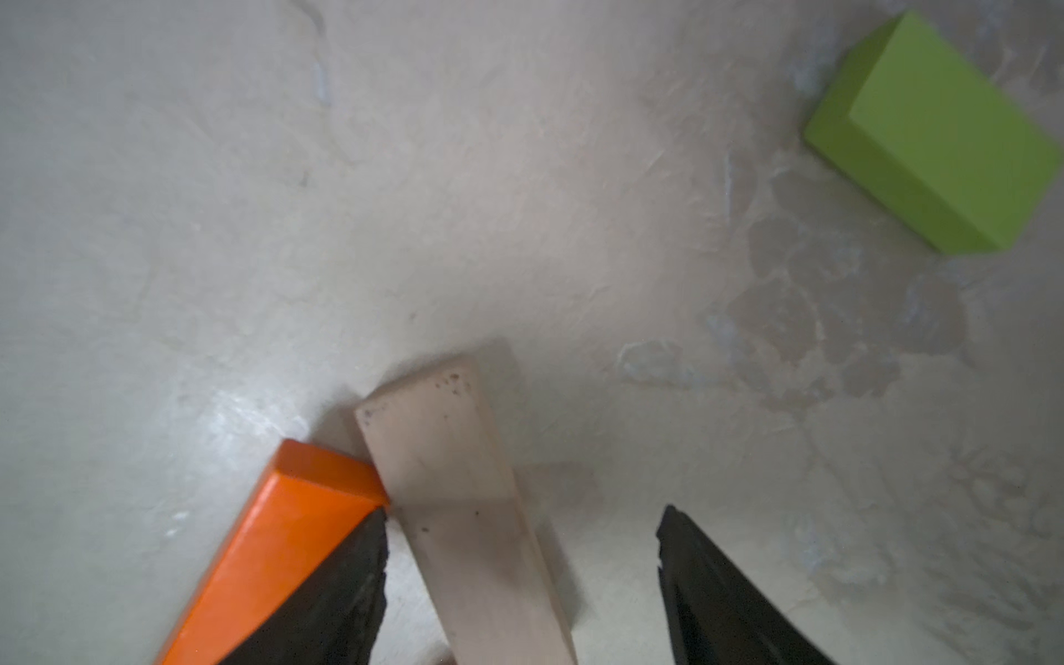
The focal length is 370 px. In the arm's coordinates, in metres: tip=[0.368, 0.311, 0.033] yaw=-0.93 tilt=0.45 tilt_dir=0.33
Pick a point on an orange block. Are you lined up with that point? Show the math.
Orange block: pixel (319, 490)
Where the gripper would land: (526, 534)
Error right in the image ≈ -0.051 m
Error up in the image ≈ 0.014 m
Image right, in the arm's axes = (cos(yaw), sin(yaw)) = (cos(-0.93), sin(-0.93)) = (0.598, -0.802)
Image up, in the arm's axes = (-sin(yaw), cos(yaw)) = (0.802, 0.598)
Move = error right * image right + error up * image up = -0.051 * (0.598, -0.802) + 0.014 * (0.802, 0.598) = (-0.019, 0.049) m
New position = tip + move = (0.368, 0.311) + (-0.019, 0.049) = (0.349, 0.360) m
Distance to move = sqrt((-0.019)^2 + 0.049^2) = 0.053 m
Lined up (within 0.02 m)? 0.053 >= 0.02, so no
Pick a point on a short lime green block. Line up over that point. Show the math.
Short lime green block: pixel (914, 126)
Where the gripper would land: (526, 534)
Error right in the image ≈ 0.099 m
Error up in the image ≈ 0.101 m
Image right, in the arm's axes = (cos(yaw), sin(yaw)) = (cos(-0.93), sin(-0.93)) = (0.598, -0.802)
Image up, in the arm's axes = (-sin(yaw), cos(yaw)) = (0.802, 0.598)
Move = error right * image right + error up * image up = 0.099 * (0.598, -0.802) + 0.101 * (0.802, 0.598) = (0.140, -0.019) m
New position = tip + move = (0.368, 0.311) + (0.140, -0.019) = (0.508, 0.292) m
Distance to move = sqrt(0.140^2 + (-0.019)^2) = 0.141 m
Lined up to begin with (within 0.02 m)? 0.141 >= 0.02, so no
